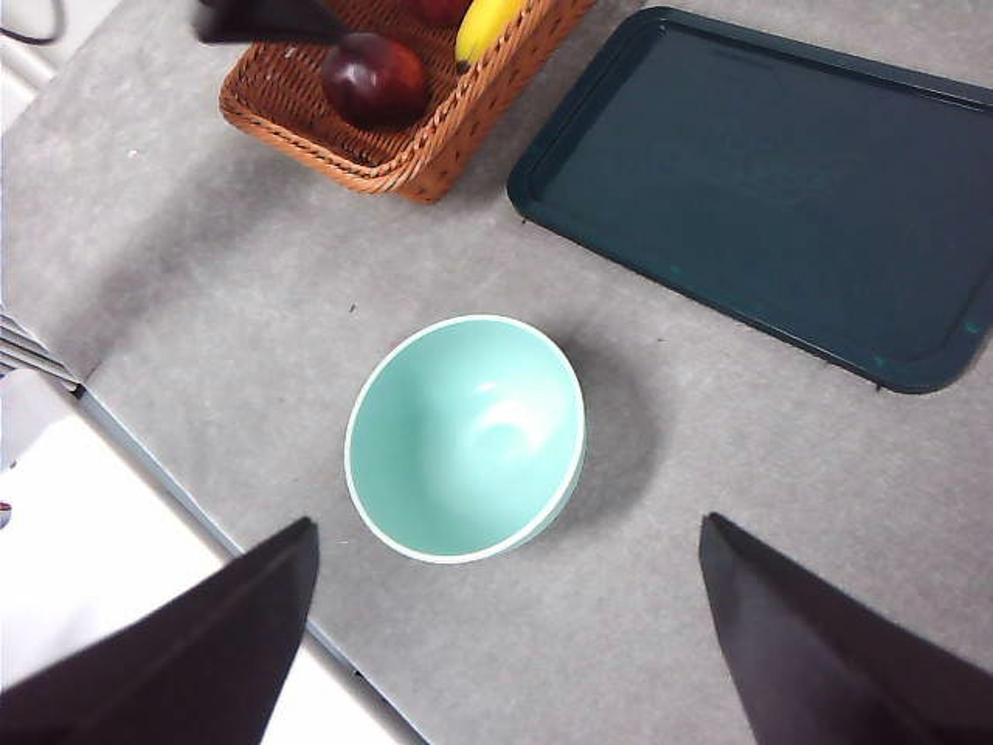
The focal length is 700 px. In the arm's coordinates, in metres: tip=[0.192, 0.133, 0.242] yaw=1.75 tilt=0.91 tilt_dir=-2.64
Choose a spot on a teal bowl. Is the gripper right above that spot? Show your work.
Teal bowl: at (467, 436)
Going straight down, the gripper lands at: (693, 657)
Error right in the image ≈ -0.107 m
Error up in the image ≈ 0.112 m
Image right, in the arm's axes = (cos(yaw), sin(yaw)) = (cos(1.75), sin(1.75)) = (-0.178, 0.984)
Image up, in the arm's axes = (-sin(yaw), cos(yaw)) = (-0.984, -0.178)
Move = error right × image right + error up × image up = -0.107 × (-0.178, 0.984) + 0.112 × (-0.984, -0.178) = (-0.091, -0.125) m
Target = tip + move = (0.192, 0.133) + (-0.091, -0.125) = (0.101, 0.008) m
Distance to move = √((-0.091)² + (-0.125)²) = 0.155 m
Lined up (within 0.02 m)? 0.155 ≥ 0.02, so no
